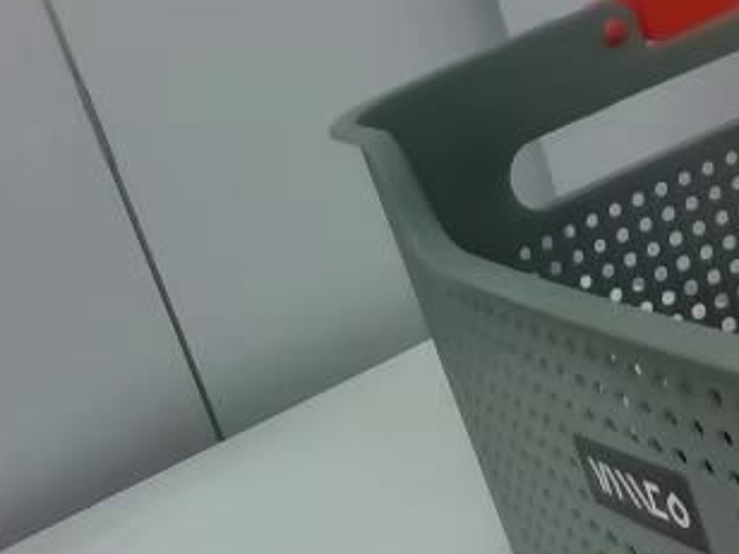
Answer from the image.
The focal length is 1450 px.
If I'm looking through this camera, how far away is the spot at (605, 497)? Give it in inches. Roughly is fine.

About 16 inches

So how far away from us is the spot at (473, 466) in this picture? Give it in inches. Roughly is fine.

About 27 inches

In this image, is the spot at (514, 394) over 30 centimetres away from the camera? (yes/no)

Yes

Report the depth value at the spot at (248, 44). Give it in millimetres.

About 858 millimetres

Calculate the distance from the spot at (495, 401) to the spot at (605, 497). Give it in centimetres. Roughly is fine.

About 7 centimetres

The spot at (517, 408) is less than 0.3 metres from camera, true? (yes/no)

No

